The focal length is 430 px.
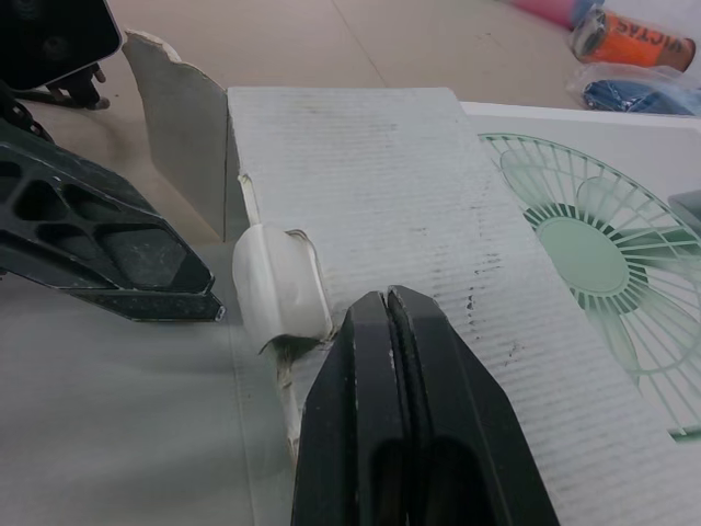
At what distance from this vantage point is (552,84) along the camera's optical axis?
0.390 metres

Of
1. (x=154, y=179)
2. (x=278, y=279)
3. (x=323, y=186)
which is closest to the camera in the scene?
(x=278, y=279)

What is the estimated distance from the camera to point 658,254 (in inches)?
5.63

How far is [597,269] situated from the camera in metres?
0.133

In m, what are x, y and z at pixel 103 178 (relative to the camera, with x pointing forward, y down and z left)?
(0.098, -0.021, 0.057)

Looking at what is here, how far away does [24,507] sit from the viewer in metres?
0.120

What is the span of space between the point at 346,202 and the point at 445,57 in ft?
1.023

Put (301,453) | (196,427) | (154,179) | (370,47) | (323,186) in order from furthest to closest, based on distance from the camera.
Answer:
1. (370,47)
2. (154,179)
3. (196,427)
4. (323,186)
5. (301,453)

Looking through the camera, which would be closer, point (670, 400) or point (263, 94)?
point (670, 400)

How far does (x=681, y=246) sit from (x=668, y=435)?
79mm

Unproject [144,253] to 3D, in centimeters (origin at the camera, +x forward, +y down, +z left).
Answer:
(10.1, -0.4, 4.9)

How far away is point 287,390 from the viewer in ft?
0.298

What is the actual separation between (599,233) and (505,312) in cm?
6.5

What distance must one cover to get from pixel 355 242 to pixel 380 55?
28.3 centimetres

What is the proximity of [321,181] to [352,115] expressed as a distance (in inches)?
1.30

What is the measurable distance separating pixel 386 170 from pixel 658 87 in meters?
0.357

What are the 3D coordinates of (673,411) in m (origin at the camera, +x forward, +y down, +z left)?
(0.108, 0.036, -0.082)

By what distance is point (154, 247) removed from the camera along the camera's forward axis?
0.103m

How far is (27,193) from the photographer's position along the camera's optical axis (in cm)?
9.1

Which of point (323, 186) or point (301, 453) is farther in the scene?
point (323, 186)

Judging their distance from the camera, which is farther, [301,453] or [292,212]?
[292,212]

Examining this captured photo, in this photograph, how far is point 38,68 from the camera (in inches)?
5.27

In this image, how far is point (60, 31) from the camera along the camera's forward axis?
13.3 cm
